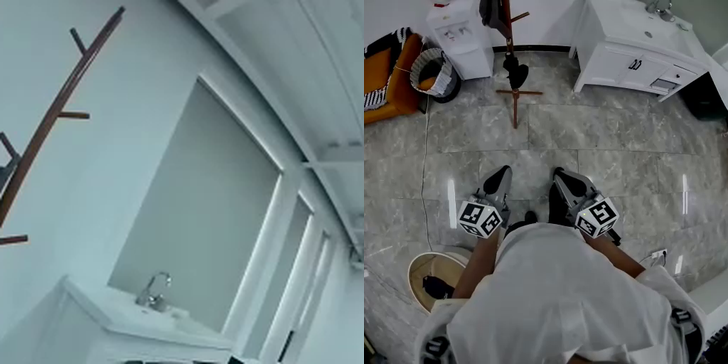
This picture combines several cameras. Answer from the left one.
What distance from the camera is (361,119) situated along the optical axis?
2.30 metres

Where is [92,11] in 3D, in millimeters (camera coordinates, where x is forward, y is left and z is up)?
(1417, 494, 1044)

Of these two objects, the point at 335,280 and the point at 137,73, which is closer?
the point at 137,73

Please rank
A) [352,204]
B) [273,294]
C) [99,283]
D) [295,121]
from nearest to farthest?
[99,283] < [295,121] < [273,294] < [352,204]

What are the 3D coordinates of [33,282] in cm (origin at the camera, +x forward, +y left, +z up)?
(110.5, 74.5, -48.7)

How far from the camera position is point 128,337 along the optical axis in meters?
0.92

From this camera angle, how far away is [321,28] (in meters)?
1.75

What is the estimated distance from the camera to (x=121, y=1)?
5.077 feet

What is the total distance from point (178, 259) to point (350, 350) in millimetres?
4330

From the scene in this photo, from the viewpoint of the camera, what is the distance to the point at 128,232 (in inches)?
58.96

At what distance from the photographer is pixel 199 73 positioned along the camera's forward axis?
1.96 m

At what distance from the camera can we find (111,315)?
92.0 centimetres

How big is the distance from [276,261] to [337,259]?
7.013 ft

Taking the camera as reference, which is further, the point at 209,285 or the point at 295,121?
the point at 295,121

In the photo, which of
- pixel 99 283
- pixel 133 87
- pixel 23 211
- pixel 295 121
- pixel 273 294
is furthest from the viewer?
pixel 273 294

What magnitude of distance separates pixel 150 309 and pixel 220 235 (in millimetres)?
956

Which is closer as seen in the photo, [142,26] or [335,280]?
[142,26]

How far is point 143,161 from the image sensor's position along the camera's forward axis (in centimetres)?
159.8

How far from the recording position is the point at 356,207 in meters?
3.67

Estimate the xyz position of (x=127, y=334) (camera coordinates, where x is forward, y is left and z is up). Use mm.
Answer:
(917, 214, -613)

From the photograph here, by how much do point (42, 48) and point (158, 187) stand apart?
1075 millimetres

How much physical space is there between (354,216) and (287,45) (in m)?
3.08

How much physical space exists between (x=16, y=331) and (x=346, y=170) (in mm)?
3601
